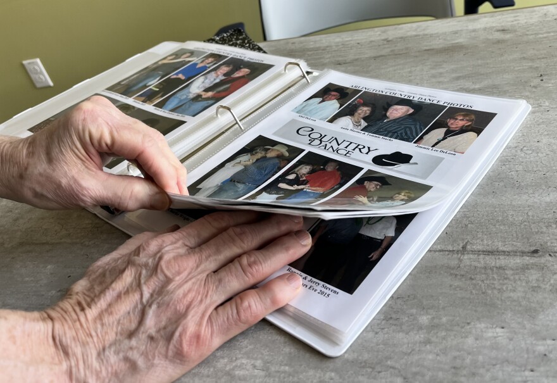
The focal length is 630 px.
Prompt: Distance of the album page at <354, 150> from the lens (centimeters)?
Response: 45.8 centimeters

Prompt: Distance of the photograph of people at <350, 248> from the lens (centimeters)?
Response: 39.3 centimeters

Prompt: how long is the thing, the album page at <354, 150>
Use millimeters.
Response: 265 millimeters

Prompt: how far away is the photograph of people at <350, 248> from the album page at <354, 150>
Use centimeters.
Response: 9.2 centimeters

